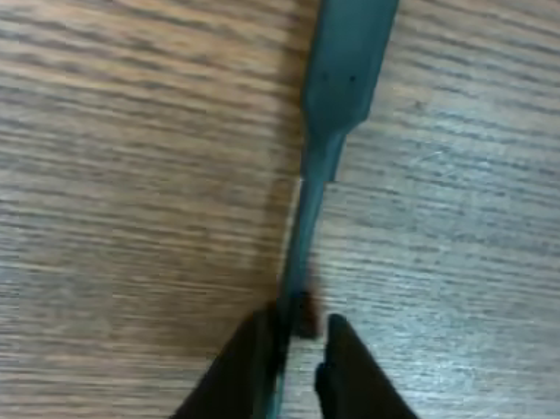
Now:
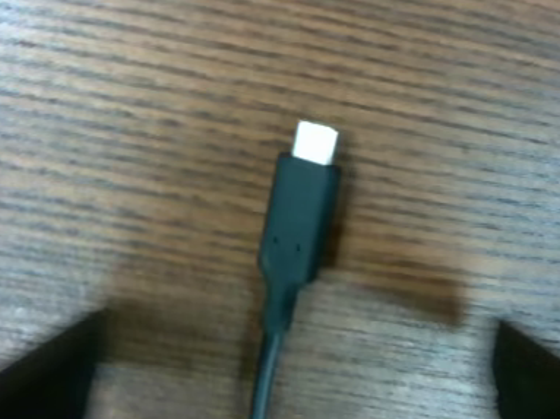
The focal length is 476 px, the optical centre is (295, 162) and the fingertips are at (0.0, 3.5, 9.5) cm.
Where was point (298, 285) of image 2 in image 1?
[351, 122]
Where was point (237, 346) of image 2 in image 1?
[264, 211]
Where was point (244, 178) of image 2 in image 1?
[282, 7]
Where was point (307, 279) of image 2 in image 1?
[362, 115]
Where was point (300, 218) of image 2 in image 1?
[355, 47]
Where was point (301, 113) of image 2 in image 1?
out of view
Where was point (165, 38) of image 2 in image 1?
out of view
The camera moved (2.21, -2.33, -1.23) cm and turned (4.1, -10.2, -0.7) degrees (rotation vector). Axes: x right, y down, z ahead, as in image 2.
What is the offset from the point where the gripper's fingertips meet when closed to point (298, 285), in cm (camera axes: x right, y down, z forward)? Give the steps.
Match in image 1: (351, 122)
Lens distortion: small
Corrected for the turn = (351, 122) rotated by (-4.1, 10.2, 0.7) degrees = (440, 157)
Disparity in x = 440 - 298 = 142 px
Pixels from centre = 440 - 295 = 145 px
Depth = (focal length * move right - pixels from centre * move ahead) / disparity = (476 * 2.21 - 145 * (-1.23)) / 142 = (1051.96 - (-178.35)) / 142 = 1230.31 / 142 = 8.7 cm
Right of the camera = (x - centre x) * depth / focal length = (298 - 295) * 8.7 / 476 = 0.1 cm
Down from the camera = (y - centre y) * depth / focal length = (285 - 162) * 8.7 / 476 = 2.2 cm
Offset = (right, down, depth) - fingertips = (0.1, 2.2, 8.7) - (0.0, 3.5, 9.5) = (0.1, -1.3, -0.8) cm
Would closing now pinch that exact spot? maybe
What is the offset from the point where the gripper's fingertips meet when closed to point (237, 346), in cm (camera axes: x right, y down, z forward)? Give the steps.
Match in image 1: (264, 211)
Lens distortion: small
Corrected for the turn = (264, 211) rotated by (-4.1, 10.2, 0.7) degrees = (348, 246)
Disparity in x = 348 - 237 = 111 px
Pixels from centre = 348 - 295 = 53 px
Depth = (focal length * move right - pixels from centre * move ahead) / disparity = (476 * 2.21 - 53 * (-1.23)) / 111 = (1051.96 - (-65.19)) / 111 = 1117.15 / 111 = 10.1 cm
Right of the camera = (x - centre x) * depth / focal length = (237 - 295) * 10.1 / 476 = -1.2 cm
Down from the camera = (y - centre y) * depth / focal length = (346 - 162) * 10.1 / 476 = 3.9 cm
Offset = (right, down, depth) - fingertips = (-1.2, 3.9, 10.1) - (0.0, 3.5, 9.5) = (-1.2, 0.4, 0.6) cm
Would closing now pinch that exact spot? yes
